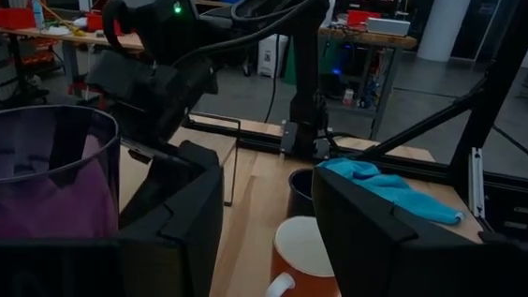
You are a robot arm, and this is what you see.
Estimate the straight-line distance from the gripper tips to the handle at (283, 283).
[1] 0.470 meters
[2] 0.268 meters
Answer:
2
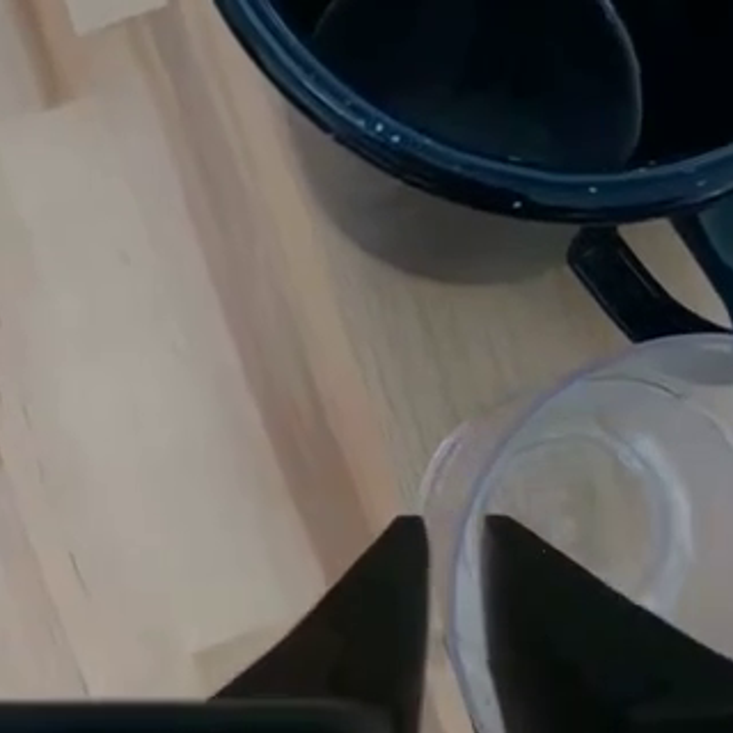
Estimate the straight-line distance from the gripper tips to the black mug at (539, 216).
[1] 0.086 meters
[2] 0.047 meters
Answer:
2
